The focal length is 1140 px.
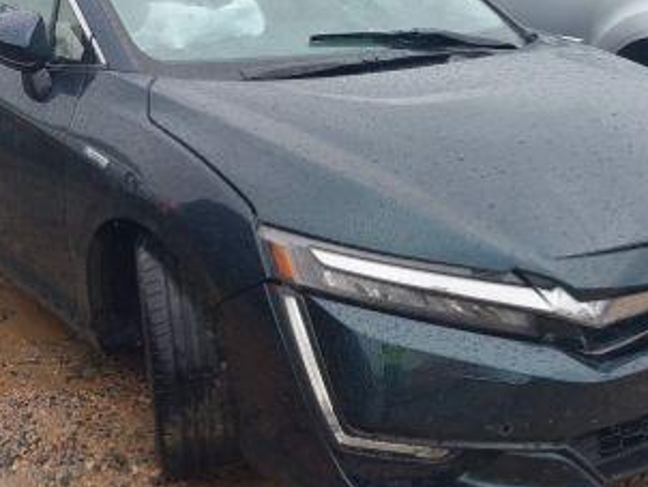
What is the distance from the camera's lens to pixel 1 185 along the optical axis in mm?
3825

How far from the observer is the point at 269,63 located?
132 inches

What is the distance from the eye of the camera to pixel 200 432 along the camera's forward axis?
302 centimetres

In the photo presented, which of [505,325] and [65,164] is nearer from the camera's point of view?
[505,325]

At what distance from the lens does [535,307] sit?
2.50 meters

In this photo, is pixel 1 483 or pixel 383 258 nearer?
pixel 383 258

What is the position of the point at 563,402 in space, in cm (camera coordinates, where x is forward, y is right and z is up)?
(252, 53, -35)

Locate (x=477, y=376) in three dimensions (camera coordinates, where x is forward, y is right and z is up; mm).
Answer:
(2488, 334, -289)

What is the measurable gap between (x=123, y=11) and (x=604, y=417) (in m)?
1.86

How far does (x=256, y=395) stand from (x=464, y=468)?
1.70 feet

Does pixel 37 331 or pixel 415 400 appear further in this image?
pixel 37 331

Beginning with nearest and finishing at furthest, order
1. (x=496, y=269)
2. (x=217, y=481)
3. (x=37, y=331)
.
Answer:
(x=496, y=269), (x=217, y=481), (x=37, y=331)

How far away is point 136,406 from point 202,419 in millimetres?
747

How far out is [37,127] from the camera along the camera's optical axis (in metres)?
3.50

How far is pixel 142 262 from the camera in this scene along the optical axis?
3.02 m

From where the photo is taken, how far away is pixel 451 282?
2515 millimetres

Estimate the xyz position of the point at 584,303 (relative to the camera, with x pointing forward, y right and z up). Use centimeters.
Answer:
(252, 58, -13)

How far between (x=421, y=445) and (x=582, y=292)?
49 cm

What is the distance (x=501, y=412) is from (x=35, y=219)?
1.76 m

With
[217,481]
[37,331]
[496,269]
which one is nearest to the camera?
[496,269]

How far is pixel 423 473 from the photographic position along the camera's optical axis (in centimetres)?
260

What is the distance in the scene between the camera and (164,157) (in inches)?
116

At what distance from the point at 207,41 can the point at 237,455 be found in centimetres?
122
